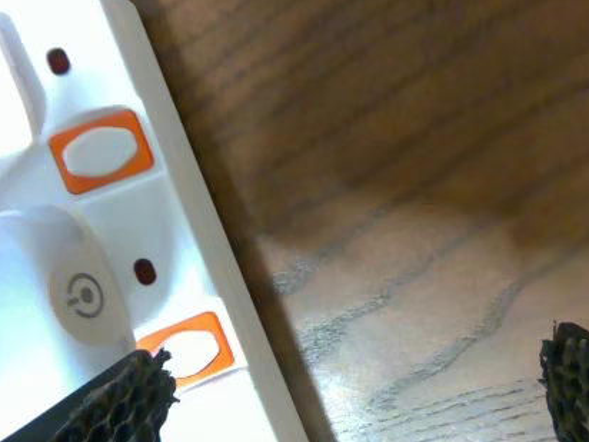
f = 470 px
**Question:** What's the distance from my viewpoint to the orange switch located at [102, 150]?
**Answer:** 11.4 cm

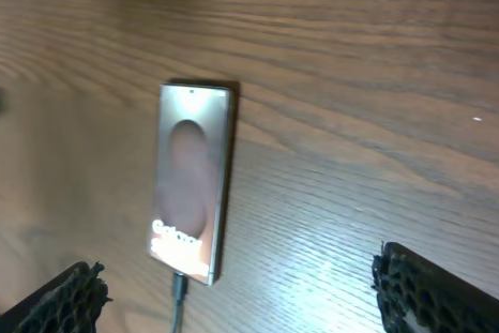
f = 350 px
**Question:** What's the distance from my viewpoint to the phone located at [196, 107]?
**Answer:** 27.8 cm

